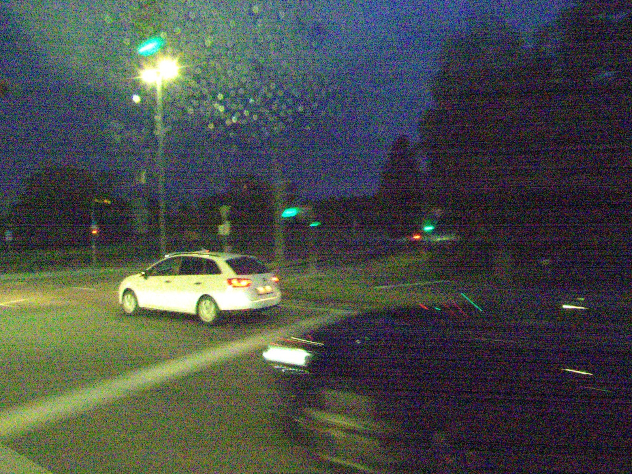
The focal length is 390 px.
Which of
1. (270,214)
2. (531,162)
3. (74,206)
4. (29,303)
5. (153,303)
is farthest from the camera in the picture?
(270,214)

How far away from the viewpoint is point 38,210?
45.7 meters

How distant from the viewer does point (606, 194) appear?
58.3ft

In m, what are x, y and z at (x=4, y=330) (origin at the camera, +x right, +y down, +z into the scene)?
(-5.95, 1.71, 7.04)

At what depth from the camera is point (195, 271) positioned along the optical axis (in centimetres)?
833

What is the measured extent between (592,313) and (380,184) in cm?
3354

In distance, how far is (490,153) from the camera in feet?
61.2

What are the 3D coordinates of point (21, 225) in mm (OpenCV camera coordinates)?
(-35541, -1381, 44723)

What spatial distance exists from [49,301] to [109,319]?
4445 millimetres

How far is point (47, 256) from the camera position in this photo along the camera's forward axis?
33.5 metres

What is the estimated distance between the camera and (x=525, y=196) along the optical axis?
21009mm

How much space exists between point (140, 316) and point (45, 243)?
145 ft

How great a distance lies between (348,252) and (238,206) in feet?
61.0

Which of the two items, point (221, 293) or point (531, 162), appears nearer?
point (221, 293)

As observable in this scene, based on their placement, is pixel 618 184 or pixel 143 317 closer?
pixel 143 317

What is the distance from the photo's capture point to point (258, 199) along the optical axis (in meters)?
65.2

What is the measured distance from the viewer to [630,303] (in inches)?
86.3

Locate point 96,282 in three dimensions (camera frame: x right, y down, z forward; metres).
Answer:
(-10.15, 2.02, 17.30)

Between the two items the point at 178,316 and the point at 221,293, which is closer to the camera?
the point at 221,293

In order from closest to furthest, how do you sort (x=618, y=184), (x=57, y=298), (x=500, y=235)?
(x=57, y=298) < (x=618, y=184) < (x=500, y=235)

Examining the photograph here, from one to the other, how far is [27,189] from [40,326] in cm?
4524

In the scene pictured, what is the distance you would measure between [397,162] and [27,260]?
34.5 metres

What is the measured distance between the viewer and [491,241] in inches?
1023
